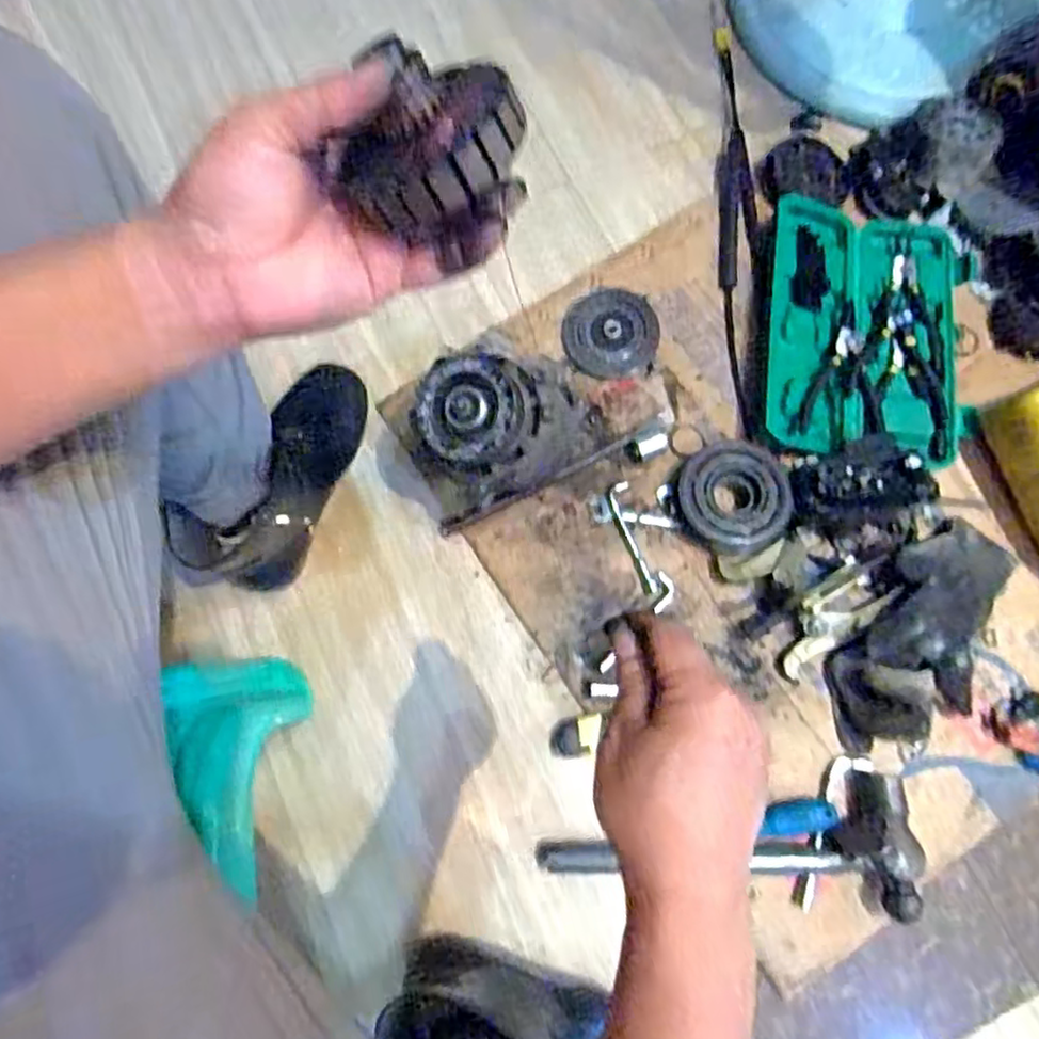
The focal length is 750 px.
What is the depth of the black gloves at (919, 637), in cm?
70.8
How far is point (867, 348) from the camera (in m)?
0.79
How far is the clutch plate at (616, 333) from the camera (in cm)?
82.2
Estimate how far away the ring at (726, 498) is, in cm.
75.5
